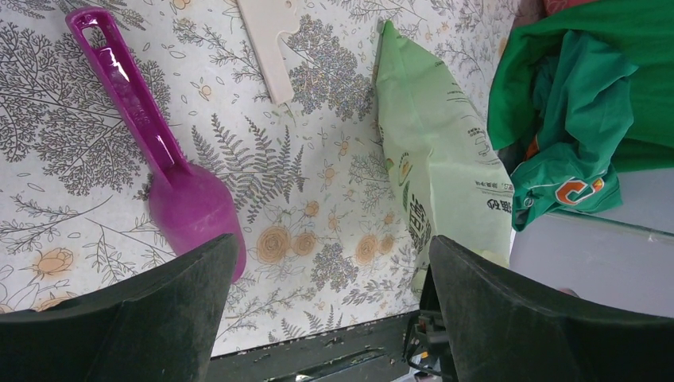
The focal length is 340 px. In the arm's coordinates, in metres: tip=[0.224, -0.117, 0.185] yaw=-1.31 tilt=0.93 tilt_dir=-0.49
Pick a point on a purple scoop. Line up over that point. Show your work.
Purple scoop: at (192, 210)
Spot straight below the gripper: (203, 184)
Offset right in the image ≈ -0.012 m
Offset up in the image ≈ -0.017 m
Image right, in the arm's axes = (cos(yaw), sin(yaw)) = (cos(-1.31), sin(-1.31)) = (0.258, -0.966)
Image up, in the arm's axes = (-sin(yaw), cos(yaw)) = (0.966, 0.258)
Move = offset right × image right + offset up × image up = -0.012 × (0.258, -0.966) + (-0.017) × (0.966, 0.258) = (-0.020, 0.007) m
Target = tip + move = (0.224, -0.117) + (-0.020, 0.007) = (0.204, -0.110) m
Length of the move = √((-0.020)² + 0.007²) = 0.021 m
Lined up before the move (within 0.02 m)? 0.021 ≥ 0.02, so no
